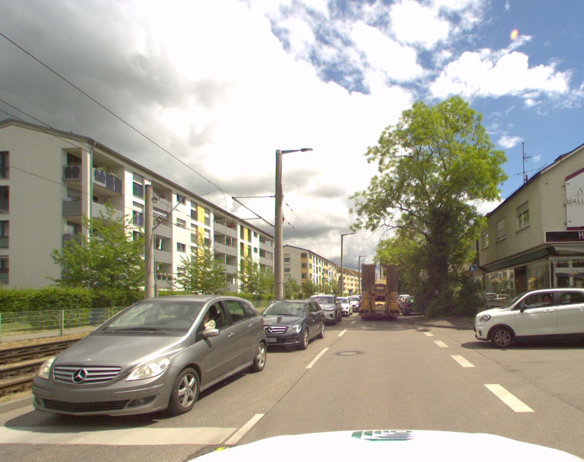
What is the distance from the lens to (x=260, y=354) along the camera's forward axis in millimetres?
7868

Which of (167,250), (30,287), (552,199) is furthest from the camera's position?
(167,250)

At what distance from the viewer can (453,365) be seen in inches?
277

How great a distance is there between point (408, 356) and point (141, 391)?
6.14m

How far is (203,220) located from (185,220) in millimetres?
4334

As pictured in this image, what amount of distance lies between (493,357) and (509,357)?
1.20 feet

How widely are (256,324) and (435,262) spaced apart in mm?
16735

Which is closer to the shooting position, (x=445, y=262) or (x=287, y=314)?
(x=287, y=314)

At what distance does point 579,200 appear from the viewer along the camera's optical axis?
14.4m

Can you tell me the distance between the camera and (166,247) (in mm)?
44882

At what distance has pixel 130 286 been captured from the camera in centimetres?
2590

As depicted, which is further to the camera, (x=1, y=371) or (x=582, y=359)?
(x=1, y=371)

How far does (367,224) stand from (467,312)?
10508mm

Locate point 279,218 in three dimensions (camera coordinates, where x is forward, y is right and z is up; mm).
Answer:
(21818, -484, 598)

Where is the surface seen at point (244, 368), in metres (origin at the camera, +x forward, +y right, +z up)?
(7.16, -0.86, -2.57)

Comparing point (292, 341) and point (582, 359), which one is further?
point (292, 341)

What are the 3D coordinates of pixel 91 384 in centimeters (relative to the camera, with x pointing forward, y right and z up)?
(484, -230, -182)

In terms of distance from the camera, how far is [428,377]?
617 cm

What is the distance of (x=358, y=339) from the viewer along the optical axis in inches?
504

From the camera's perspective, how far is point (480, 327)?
9.16 meters

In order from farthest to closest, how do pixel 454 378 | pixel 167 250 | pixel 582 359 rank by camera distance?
pixel 167 250, pixel 582 359, pixel 454 378

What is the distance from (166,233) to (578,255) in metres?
39.3

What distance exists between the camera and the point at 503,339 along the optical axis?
28.6 feet
